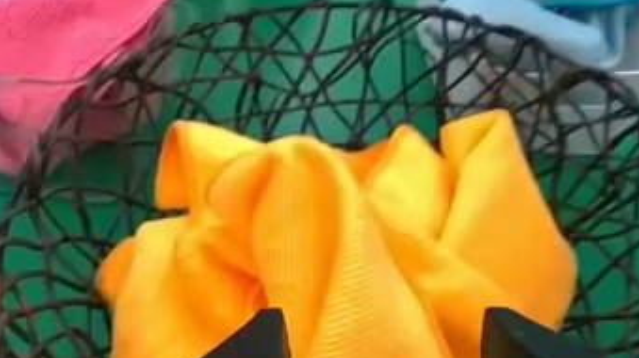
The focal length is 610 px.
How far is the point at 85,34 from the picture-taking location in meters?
0.36

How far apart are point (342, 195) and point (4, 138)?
259mm

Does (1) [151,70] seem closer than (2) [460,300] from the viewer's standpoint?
No

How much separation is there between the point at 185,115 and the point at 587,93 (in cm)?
22.1

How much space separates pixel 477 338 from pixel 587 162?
0.539 feet

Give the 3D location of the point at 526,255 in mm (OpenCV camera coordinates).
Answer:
(93, 34, 272)

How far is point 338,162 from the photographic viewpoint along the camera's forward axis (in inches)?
8.10

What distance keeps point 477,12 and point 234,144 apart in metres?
0.18

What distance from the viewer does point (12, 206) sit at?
9.81 inches

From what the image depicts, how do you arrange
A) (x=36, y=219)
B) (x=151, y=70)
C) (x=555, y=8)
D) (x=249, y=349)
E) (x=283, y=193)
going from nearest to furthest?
1. (x=249, y=349)
2. (x=283, y=193)
3. (x=36, y=219)
4. (x=151, y=70)
5. (x=555, y=8)

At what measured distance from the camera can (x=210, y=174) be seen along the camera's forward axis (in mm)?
280

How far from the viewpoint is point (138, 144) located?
1.085 ft

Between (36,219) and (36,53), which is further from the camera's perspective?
(36,53)

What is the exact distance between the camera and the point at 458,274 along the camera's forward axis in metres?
0.23

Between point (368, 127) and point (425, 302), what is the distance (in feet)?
0.64

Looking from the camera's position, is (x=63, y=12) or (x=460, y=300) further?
(x=63, y=12)

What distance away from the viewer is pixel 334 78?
1.253 feet

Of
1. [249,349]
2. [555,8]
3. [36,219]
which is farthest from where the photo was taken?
[555,8]

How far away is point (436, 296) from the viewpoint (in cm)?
21.8

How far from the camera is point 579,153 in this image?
0.35 meters

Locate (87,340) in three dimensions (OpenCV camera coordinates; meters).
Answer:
(-0.102, 0.071, 0.265)

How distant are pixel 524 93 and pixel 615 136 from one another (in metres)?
0.06

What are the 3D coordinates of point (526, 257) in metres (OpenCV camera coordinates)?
(0.093, 0.035, 0.272)
